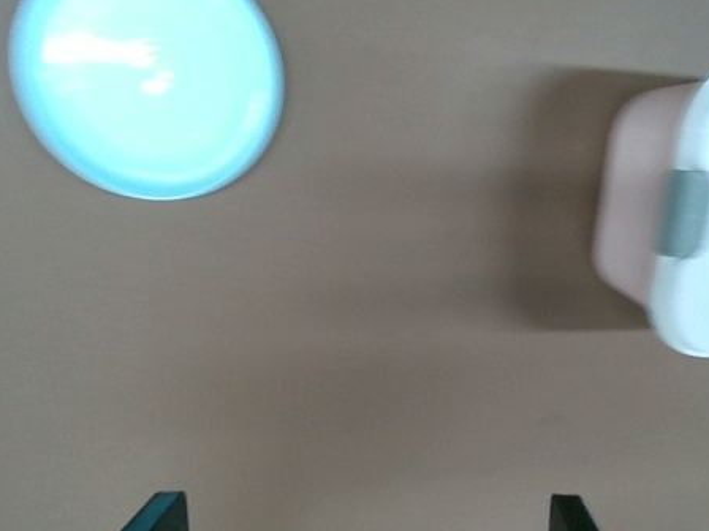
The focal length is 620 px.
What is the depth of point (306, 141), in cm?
51.9
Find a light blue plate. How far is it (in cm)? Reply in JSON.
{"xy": [146, 65], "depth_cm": 46.8}
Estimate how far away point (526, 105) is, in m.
0.558
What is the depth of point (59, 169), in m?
0.478
